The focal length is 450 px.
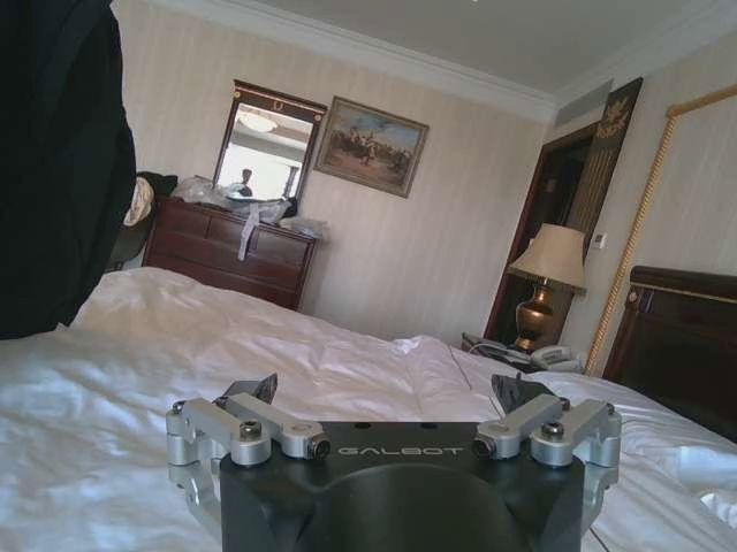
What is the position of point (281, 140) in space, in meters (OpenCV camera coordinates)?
(-0.659, -1.117, 3.622)

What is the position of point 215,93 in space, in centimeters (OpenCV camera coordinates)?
(-119.1, -150.3, 361.8)

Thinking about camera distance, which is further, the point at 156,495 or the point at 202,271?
the point at 202,271

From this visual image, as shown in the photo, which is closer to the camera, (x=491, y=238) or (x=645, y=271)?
(x=645, y=271)

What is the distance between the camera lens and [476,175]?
377.3 cm

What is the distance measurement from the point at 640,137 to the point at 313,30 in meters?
2.554

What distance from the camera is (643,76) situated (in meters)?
2.552

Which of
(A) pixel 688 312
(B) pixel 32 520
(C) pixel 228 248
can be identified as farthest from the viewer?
(C) pixel 228 248

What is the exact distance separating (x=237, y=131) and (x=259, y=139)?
184 millimetres

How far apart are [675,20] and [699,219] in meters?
1.225

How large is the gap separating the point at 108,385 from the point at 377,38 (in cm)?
352.3

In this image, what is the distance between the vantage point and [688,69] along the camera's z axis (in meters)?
2.184

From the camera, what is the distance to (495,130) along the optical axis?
12.271 ft

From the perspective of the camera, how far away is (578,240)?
240.5 centimetres

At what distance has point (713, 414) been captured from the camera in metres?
1.501

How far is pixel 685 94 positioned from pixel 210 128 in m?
3.190

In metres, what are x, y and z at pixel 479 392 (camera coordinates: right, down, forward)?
(0.323, 0.317, 1.253)

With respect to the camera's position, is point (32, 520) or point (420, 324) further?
point (420, 324)

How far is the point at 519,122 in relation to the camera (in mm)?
3741

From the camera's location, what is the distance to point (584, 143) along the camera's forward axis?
10.264 ft

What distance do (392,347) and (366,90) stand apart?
8.503 feet

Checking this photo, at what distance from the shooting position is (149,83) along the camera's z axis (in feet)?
11.772

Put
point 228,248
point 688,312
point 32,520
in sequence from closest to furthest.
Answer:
point 32,520 → point 688,312 → point 228,248
